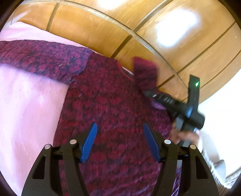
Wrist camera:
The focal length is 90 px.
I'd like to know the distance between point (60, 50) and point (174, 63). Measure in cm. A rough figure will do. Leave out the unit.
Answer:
53
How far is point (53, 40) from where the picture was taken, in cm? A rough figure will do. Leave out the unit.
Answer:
25
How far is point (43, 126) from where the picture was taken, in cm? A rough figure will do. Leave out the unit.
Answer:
11
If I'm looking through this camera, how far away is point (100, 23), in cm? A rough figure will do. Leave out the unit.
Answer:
28
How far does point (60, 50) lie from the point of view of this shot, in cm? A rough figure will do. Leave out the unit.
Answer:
19
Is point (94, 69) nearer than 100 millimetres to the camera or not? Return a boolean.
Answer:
false
